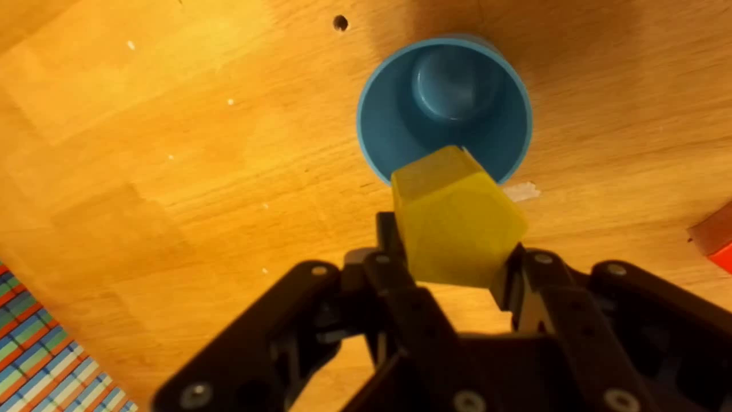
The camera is 0.260 m above the table.
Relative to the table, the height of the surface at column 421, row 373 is 0.213 m.
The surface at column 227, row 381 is 0.220 m above the table.
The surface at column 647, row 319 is 0.167 m above the table.
